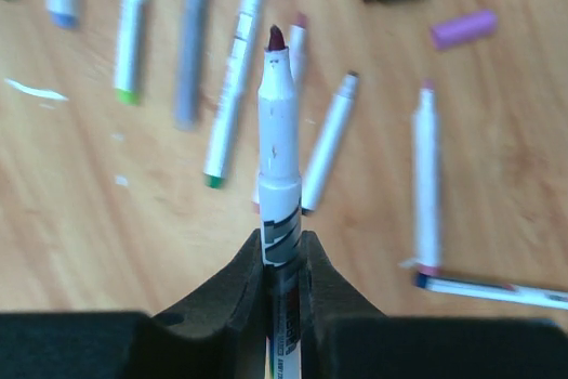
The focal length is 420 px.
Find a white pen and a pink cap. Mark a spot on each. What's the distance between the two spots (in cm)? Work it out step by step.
White pen: pixel (224, 128), depth ≈ 23.6 cm
Pink cap: pixel (476, 25), depth ≈ 21.8 cm
Offset in the image plane ≈ 14.4 cm
Depth offset = 23.6 - 21.8 = 1.8 cm
Total distance = √(offset in the image plane² + depth offset²) = √(14.4² + 1.8²) = 14.5 cm
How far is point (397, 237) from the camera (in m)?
0.252
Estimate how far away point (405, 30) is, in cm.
22.8
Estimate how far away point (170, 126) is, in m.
0.246
